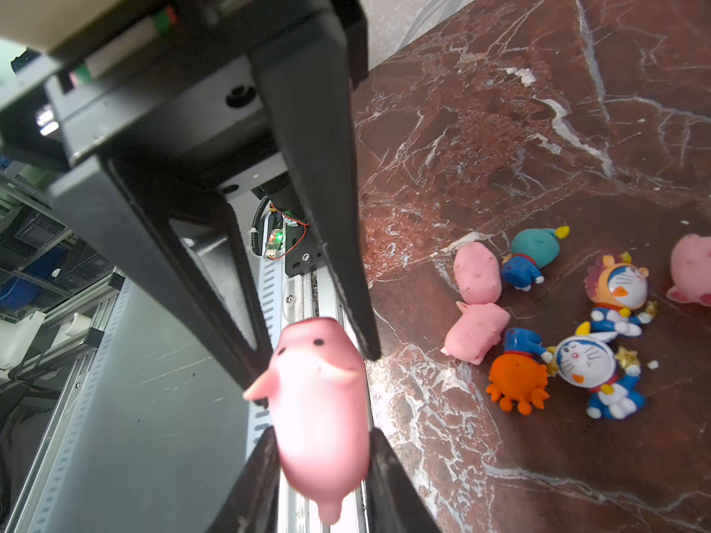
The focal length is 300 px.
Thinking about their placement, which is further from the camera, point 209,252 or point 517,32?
point 517,32

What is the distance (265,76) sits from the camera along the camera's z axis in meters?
0.063

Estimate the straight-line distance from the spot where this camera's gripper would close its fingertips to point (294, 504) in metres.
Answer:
0.199

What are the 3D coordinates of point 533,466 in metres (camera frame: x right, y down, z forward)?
(0.107, 0.114, 0.198)

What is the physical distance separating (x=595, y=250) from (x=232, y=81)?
27.0 centimetres

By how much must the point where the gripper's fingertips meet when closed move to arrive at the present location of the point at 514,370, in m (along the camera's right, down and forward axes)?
(0.111, 0.010, 0.109)

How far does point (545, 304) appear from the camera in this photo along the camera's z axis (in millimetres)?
239

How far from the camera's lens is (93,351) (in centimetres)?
50.0

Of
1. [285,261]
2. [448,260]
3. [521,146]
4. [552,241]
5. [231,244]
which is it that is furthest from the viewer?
[285,261]

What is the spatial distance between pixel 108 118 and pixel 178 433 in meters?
0.368

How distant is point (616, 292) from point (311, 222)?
0.212 m

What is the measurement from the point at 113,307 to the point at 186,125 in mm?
659

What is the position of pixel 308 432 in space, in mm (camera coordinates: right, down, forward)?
(-13, 40, 77)

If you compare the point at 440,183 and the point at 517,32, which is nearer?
the point at 440,183

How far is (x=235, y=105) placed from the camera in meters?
0.075

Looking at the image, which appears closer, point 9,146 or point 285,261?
point 9,146

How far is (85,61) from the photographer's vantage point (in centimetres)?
6.4

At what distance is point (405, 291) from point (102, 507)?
428 millimetres

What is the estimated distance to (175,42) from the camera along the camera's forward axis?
6.3 cm

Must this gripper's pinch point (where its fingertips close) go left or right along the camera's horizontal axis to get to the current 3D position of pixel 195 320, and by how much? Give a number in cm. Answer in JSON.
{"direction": "left", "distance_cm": 3.2}

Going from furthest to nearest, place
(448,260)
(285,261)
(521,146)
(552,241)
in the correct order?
1. (285,261)
2. (521,146)
3. (448,260)
4. (552,241)

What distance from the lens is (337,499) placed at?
0.077 meters

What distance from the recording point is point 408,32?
0.561 metres

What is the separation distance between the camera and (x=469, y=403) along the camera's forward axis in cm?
22.7

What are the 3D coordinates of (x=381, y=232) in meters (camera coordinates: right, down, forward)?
(0.027, -0.035, 0.343)

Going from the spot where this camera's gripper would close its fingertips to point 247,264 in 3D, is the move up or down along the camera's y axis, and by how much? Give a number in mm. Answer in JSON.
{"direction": "up", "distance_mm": 52}

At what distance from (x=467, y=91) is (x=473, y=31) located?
125 mm
